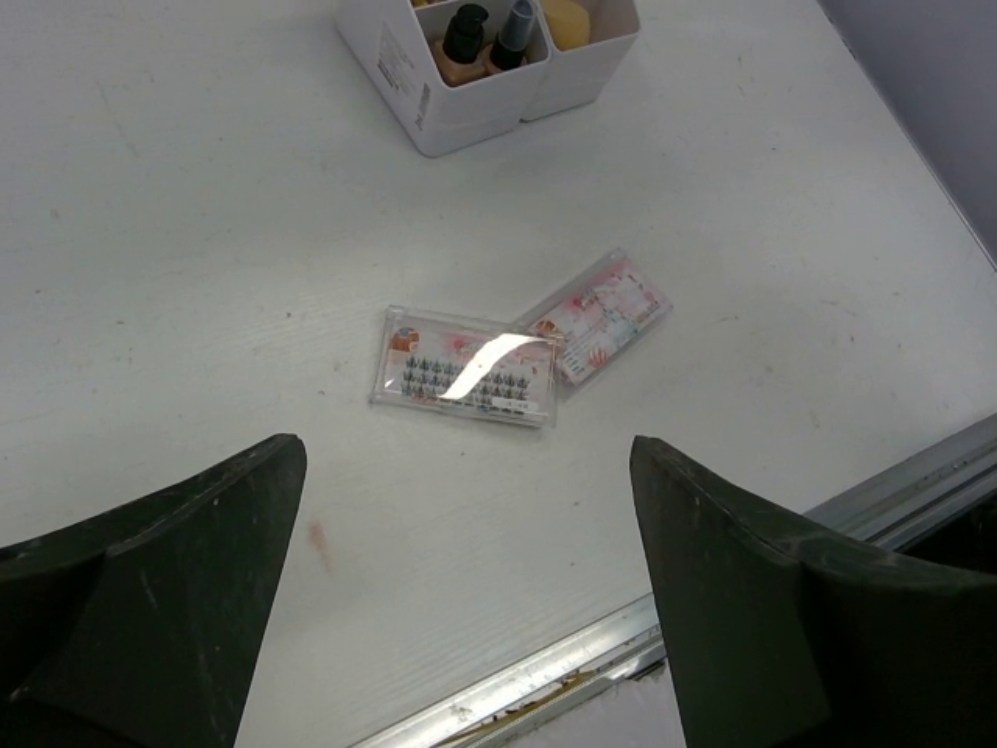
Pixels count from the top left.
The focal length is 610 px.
Does the white box at 390,35 show up to the left of the hand in the frame? (yes/no)
Answer:
Yes.
Could you check whether the pink-printed packet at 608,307 is right or left of the gripper in this image?
Answer:
Right.
Moving the white box at 390,35 toward the pink-printed packet: up or down, as seen in the picture?
Answer:
Down.
